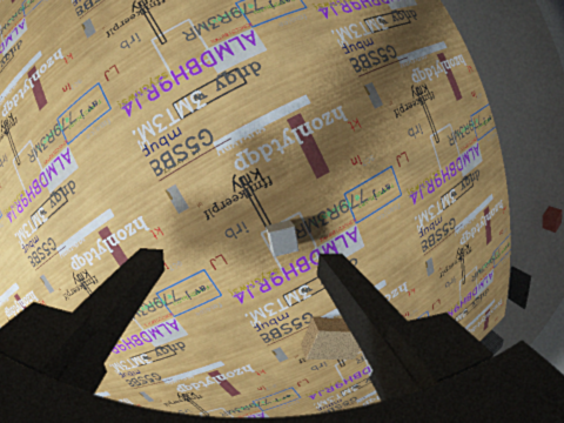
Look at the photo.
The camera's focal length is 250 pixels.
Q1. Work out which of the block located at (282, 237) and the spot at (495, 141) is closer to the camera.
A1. block located at (282, 237)

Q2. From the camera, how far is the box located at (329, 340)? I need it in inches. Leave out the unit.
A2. 10.0

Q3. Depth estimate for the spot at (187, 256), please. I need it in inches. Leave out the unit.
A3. 9.3

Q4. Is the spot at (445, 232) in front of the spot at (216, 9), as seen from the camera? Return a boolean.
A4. false

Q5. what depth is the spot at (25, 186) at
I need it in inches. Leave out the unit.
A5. 7.2

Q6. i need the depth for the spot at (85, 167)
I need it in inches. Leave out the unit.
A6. 7.8

